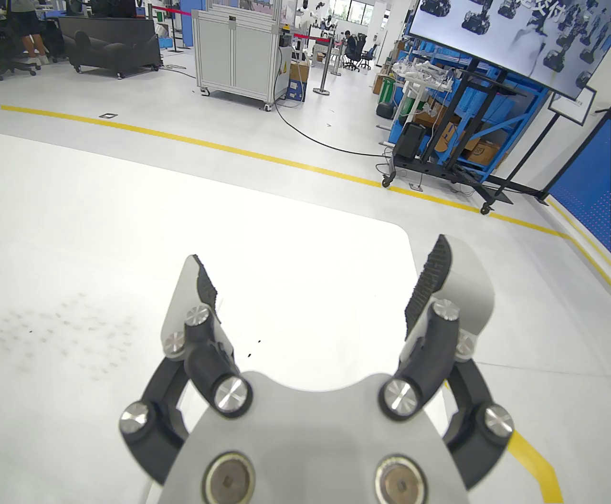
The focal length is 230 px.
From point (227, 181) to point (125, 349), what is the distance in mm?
1572

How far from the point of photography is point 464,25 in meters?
1.352

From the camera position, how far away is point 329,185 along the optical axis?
1842 mm

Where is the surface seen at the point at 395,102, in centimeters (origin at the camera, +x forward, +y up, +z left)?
(390.8, 242.7, -158.8)

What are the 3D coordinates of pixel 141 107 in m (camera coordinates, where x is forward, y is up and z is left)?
(2.309, 1.429, 1.758)

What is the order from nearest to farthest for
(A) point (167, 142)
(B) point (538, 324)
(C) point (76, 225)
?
(C) point (76, 225) → (B) point (538, 324) → (A) point (167, 142)

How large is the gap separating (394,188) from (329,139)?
102.7 centimetres

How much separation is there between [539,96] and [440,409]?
281.3cm

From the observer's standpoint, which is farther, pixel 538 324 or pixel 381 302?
pixel 538 324

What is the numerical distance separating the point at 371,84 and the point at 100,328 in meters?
7.220

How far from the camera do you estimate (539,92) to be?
175.0cm

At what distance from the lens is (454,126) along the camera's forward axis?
2.214 metres

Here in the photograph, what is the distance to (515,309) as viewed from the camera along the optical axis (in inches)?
48.17

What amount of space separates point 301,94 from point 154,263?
12.608 feet

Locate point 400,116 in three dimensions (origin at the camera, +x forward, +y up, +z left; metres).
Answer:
(2.812, 1.566, -1.199)

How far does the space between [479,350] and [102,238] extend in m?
1.399

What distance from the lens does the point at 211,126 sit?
2.258m

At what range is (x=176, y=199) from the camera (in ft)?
1.258

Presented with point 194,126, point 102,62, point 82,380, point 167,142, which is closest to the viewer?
point 82,380

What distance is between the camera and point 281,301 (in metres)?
0.291

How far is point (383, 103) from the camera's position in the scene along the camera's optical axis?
12.557ft

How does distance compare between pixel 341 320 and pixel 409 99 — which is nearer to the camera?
pixel 341 320

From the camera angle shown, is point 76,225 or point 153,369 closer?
point 153,369
